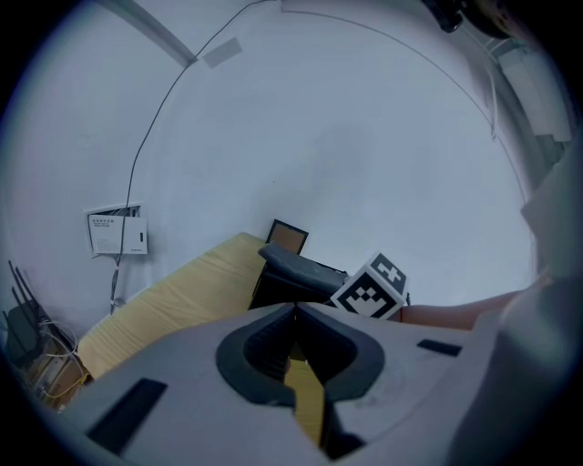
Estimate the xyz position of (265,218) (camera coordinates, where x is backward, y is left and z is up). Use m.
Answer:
(-0.557, 0.109, 0.059)

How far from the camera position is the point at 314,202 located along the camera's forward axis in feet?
1.730

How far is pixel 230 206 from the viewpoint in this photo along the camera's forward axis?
55.2 centimetres

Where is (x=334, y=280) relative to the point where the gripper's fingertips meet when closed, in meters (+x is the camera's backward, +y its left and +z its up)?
(-0.204, -0.095, -0.062)

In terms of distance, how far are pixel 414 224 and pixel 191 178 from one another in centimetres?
103.7

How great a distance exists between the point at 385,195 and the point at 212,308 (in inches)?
26.25

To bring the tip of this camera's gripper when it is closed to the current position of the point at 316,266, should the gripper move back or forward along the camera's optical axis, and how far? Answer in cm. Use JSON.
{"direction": "forward", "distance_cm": 25.5}

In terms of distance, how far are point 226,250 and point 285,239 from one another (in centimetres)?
24.1

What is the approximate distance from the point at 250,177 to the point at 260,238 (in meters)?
0.257

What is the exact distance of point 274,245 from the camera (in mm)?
361

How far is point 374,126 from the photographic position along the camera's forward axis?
42.5 centimetres

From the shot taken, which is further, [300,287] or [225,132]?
[225,132]

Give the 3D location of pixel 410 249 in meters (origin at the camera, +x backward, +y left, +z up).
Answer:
(-0.530, -0.559, -0.080)

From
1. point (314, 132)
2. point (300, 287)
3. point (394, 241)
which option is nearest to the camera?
point (300, 287)

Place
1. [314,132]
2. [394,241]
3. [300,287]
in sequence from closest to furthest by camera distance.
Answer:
[300,287]
[314,132]
[394,241]

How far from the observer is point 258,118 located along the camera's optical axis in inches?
17.95

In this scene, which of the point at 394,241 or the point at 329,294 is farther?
the point at 394,241

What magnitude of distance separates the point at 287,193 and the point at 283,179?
0.055 metres

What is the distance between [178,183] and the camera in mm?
534

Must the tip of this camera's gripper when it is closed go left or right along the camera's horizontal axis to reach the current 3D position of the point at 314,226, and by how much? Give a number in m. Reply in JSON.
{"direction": "right", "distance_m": 0.084}

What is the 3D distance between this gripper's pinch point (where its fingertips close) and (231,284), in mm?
241

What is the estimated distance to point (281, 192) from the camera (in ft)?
1.728

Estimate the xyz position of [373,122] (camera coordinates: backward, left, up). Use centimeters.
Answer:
(-42.1, -33.4, 45.3)

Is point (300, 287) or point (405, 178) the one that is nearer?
point (300, 287)

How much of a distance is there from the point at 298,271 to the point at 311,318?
21.0cm

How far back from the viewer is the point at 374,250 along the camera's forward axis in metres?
0.552

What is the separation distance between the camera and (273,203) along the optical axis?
54.0 cm
